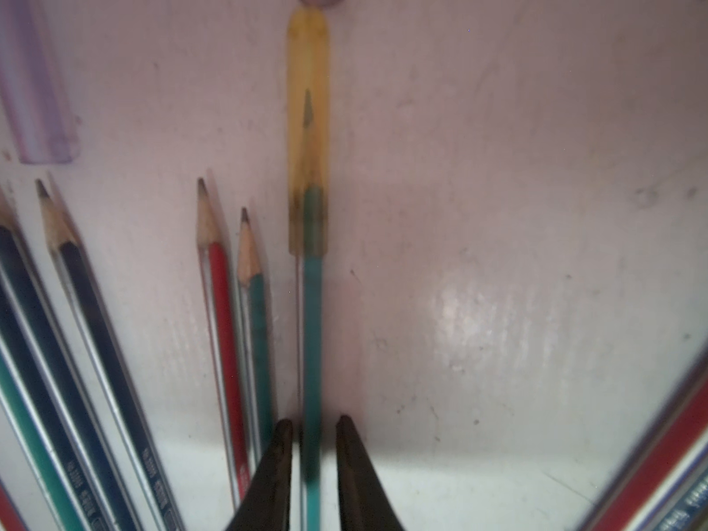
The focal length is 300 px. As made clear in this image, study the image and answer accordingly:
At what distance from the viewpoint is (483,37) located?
6.7 centimetres

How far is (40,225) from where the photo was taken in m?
0.077

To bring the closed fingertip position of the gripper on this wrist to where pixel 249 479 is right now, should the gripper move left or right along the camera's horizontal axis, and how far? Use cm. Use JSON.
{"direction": "left", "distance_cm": 2.6}

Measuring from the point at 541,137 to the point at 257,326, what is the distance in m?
0.084

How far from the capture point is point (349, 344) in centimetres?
8.9

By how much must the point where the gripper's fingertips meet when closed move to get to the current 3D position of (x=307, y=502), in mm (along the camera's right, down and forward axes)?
(-5, 27, 8)

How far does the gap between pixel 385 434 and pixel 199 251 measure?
78 millimetres

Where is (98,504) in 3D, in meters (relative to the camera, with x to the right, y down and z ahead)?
(-0.104, 0.091, 0.109)

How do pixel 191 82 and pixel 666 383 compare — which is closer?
pixel 191 82

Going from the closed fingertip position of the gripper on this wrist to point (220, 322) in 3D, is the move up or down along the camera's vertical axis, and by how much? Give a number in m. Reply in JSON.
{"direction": "up", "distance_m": 0.035}

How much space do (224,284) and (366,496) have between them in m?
0.059

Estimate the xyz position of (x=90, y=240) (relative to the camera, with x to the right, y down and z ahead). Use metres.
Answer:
(-0.077, -0.007, 0.078)

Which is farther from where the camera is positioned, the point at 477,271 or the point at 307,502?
the point at 307,502

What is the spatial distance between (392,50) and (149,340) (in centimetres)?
10.2

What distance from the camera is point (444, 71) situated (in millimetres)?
68

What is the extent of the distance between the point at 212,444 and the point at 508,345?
0.101 metres

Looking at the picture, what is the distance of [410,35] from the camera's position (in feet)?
0.217

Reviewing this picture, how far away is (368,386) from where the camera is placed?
93 millimetres

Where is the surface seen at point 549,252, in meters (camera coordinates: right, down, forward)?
(0.047, -0.003, 0.080)

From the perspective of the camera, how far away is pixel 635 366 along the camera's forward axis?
0.294ft

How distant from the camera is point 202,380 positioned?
9.2cm

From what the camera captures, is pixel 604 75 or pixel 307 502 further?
pixel 307 502

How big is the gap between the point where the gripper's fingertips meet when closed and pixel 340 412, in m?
0.010

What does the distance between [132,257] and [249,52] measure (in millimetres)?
61

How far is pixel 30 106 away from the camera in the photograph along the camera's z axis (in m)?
0.067
